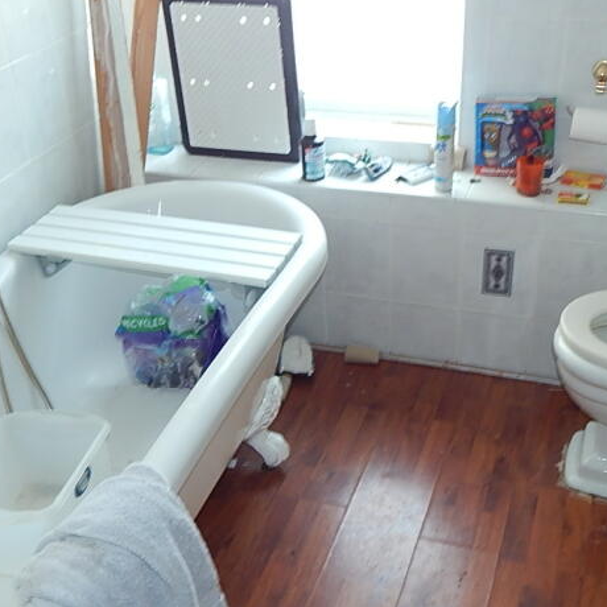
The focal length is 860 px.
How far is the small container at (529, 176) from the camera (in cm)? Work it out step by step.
Edge pixels: (529, 154), (529, 197)
Real span ≈ 11.2 cm
Apparent span = 197 − 154 = 43 px
Distance = focal length × real span ÷ apparent span = 860 × 11.2 ÷ 43 = 224.0 cm
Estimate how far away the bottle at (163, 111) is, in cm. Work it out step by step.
Edge pixels: (165, 77), (161, 155)
Real span ≈ 23.5 cm
Apparent span = √((165 − 161)² + (155 − 77)²) = 78 px
Distance = focal length × real span ÷ apparent span = 860 × 23.5 ÷ 78 = 259.1 cm
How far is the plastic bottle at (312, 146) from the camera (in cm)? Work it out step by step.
Edge pixels: (312, 119), (314, 181)
Real span ≈ 17.7 cm
Apparent span = √((314 − 312)² + (181 − 119)²) = 62 px
Distance = focal length × real span ÷ apparent span = 860 × 17.7 ÷ 62 = 245.5 cm
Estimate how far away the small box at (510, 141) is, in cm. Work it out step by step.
Edge pixels: (474, 137), (556, 137)
Real span ≈ 22.3 cm
Apparent span = 556 − 474 = 82 px
Distance = focal length × real span ÷ apparent span = 860 × 22.3 ÷ 82 = 233.9 cm
